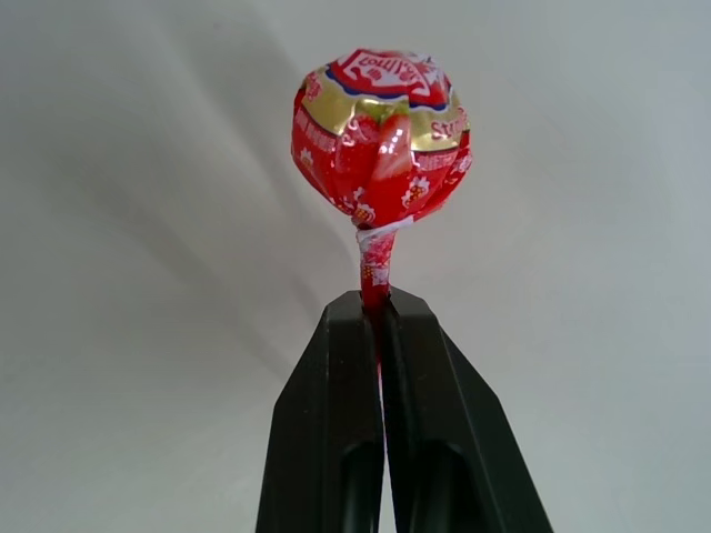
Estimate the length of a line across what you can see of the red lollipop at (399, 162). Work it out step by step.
Real size ~ 3.0 cm
Endpoints: (326, 198), (469, 128)
Apparent size = sqrt((469 - 326)**2 + (198 - 128)**2) = 159 px
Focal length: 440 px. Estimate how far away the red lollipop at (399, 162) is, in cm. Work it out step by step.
Distance from the camera = focal length * real size / apparent size = 440 * 3.0 / 159 = 8.3 cm
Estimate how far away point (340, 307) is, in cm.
8.5
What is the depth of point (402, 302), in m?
0.085
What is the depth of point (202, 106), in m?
0.131
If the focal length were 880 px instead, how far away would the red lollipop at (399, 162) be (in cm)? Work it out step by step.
Distance from the camera = focal length * real size / apparent size = 880 * 3.0 / 159 = 16.6 cm
